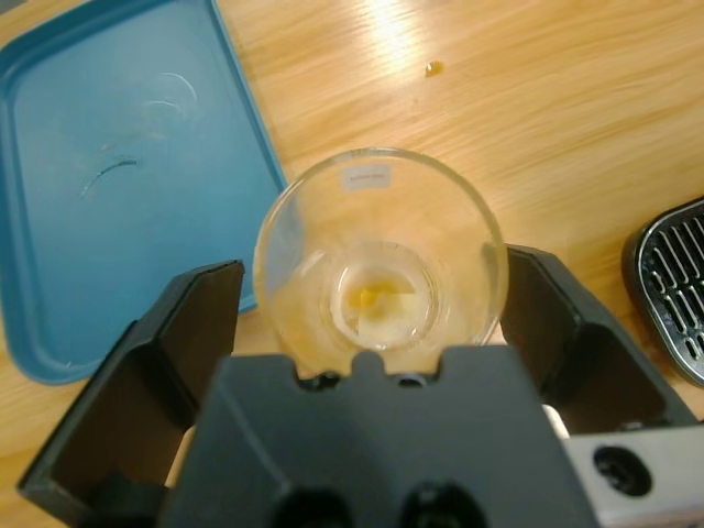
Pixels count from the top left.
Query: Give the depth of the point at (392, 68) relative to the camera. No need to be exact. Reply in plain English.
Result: The distance from the camera to the point at (392, 68) is 196 mm.
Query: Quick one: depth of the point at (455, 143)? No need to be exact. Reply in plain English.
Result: Relative to the camera, the point at (455, 143) sits at a depth of 184 mm.
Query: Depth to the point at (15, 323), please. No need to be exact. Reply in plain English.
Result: Looking through the camera, the point at (15, 323) is about 176 mm away.
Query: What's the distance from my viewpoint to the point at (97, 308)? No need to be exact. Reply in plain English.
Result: Relative to the camera, the point at (97, 308) sits at a depth of 180 mm.
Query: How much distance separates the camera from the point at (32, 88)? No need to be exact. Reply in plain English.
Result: The depth at the point at (32, 88) is 212 mm.
